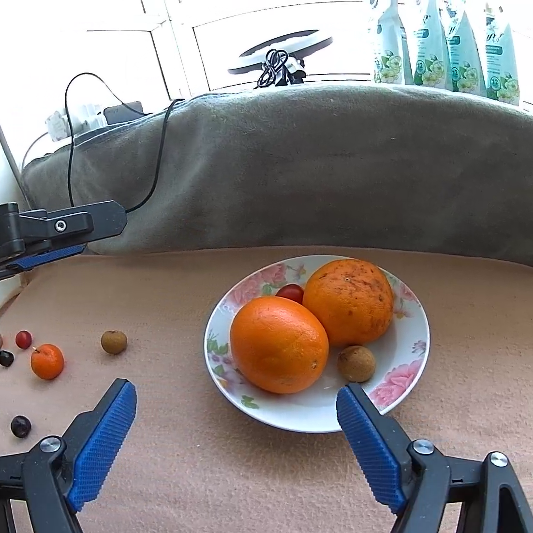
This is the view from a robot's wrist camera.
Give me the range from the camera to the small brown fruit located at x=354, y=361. 19.4 centimetres
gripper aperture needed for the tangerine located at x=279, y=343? 6.9 centimetres
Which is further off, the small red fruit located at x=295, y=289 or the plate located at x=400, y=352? The small red fruit
